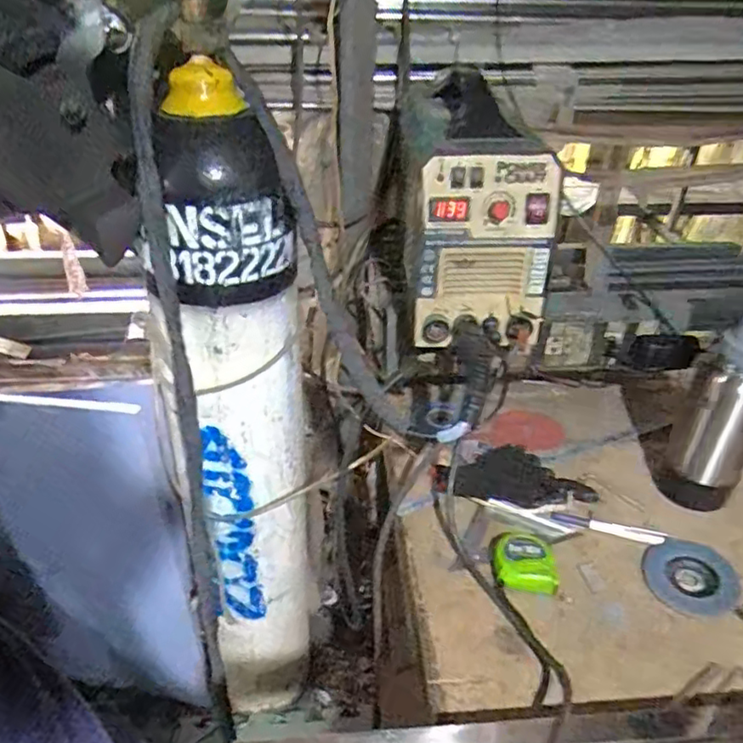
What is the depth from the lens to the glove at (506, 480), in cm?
83.3
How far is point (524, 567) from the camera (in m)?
0.69
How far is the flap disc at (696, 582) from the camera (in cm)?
71.4
